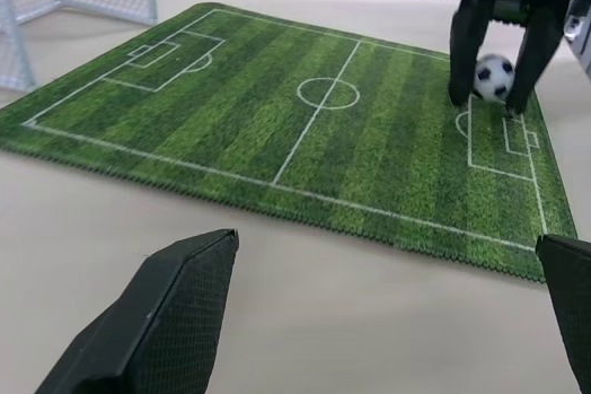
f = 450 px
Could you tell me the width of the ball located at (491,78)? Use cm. About 1.9 centimetres.
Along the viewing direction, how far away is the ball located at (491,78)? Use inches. About 8.9 inches.
